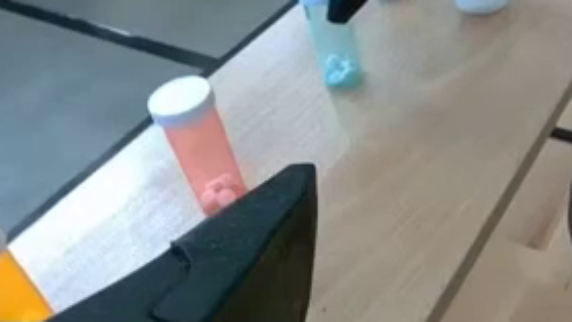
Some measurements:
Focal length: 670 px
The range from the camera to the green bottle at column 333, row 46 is 0.4 metres.
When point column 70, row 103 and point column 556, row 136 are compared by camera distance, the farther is point column 70, row 103.
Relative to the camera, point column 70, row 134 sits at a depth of 2.2 metres.
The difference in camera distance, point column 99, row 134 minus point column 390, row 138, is 1.8 metres.
